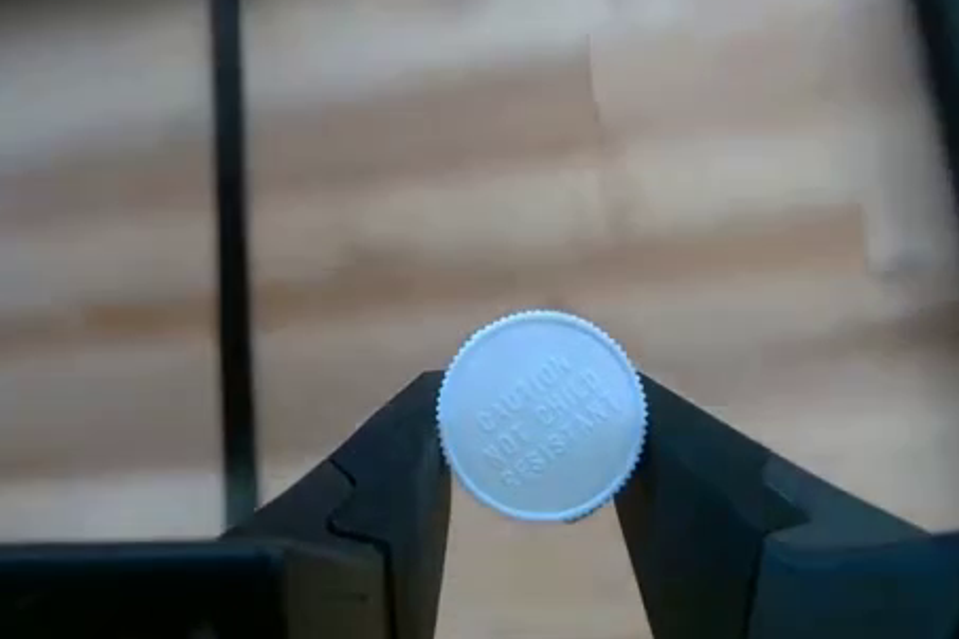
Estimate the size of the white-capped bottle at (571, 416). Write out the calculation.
Actual span ~ 2.6 cm
Edge pixels: (437, 410), (646, 420)
Span in pixels = sqrt((646 - 437)**2 + (420 - 410)**2) = 209 px
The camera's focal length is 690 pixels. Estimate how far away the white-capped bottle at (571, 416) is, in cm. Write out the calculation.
Depth = focal length * actual span / span in pixels = 690 * 2.6 / 209 = 8.6 cm
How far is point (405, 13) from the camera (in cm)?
24.4
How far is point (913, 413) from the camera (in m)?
0.207
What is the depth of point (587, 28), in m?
0.237
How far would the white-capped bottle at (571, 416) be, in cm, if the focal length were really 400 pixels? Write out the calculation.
Depth = focal length * actual span / span in pixels = 400 * 2.6 / 209 = 5.0 cm
